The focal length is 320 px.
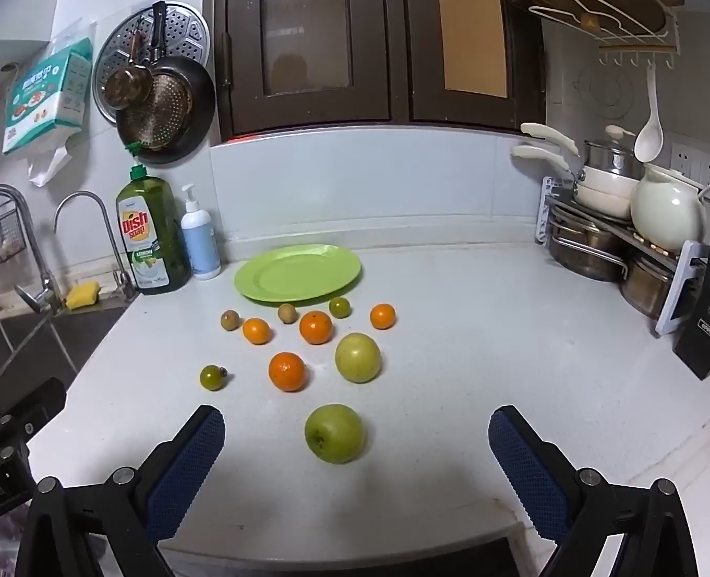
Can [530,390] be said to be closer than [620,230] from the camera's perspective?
Yes

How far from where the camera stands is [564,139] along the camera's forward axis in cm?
49.5

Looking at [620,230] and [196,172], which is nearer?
[620,230]

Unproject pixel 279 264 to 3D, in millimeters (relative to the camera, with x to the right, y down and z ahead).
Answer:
(-143, -47, 603)

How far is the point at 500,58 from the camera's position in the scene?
56.6cm

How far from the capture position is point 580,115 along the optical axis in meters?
0.545

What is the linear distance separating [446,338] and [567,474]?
13.37 inches

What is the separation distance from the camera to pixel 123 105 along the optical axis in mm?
406

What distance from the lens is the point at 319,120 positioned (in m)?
0.613

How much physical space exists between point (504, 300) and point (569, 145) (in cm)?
36.8

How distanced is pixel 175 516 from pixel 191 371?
1.086 ft

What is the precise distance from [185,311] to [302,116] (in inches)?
17.77

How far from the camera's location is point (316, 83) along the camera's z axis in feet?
1.927

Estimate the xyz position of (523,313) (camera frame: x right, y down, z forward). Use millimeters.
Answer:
(253, 34, 437)

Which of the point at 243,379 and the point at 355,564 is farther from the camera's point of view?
the point at 243,379

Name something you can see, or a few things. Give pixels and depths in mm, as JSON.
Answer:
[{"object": "white worktop", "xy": [456, 370], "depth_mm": 342}]

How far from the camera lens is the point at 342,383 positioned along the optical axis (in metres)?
0.333

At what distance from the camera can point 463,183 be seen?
0.635 m
